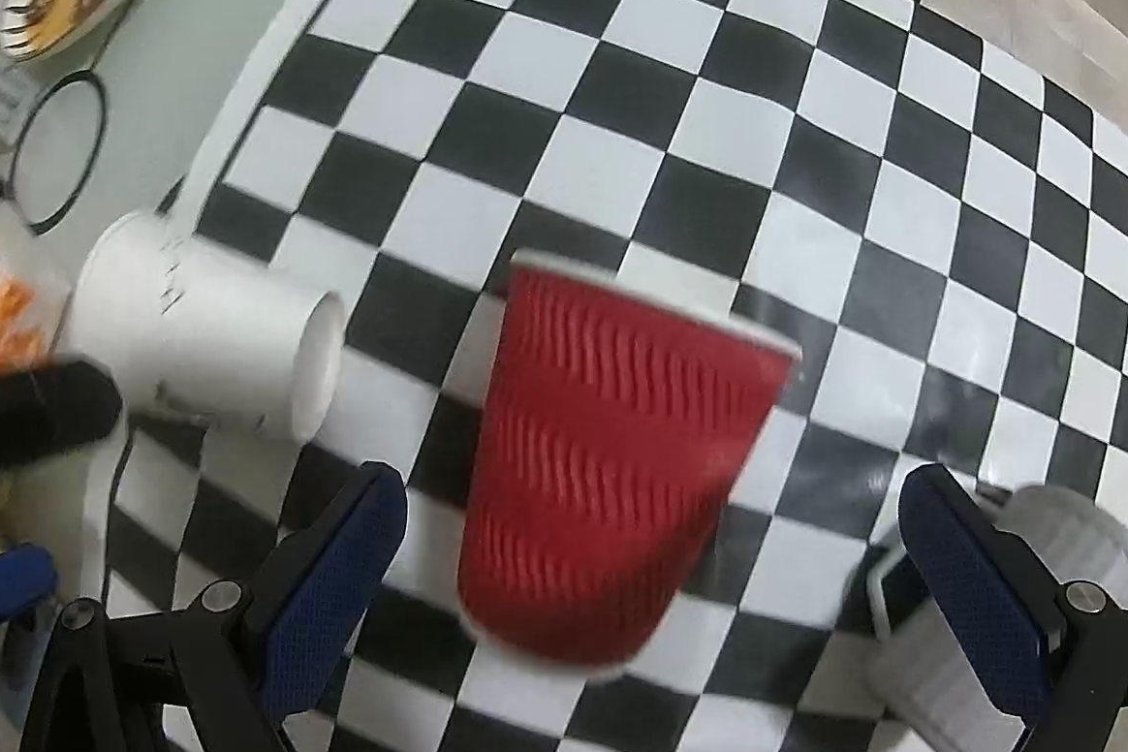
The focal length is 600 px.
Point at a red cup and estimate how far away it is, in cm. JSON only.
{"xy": [609, 464], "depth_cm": 14.1}
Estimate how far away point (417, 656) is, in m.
0.19
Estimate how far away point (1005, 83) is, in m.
0.27
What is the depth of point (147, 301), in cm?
13.9
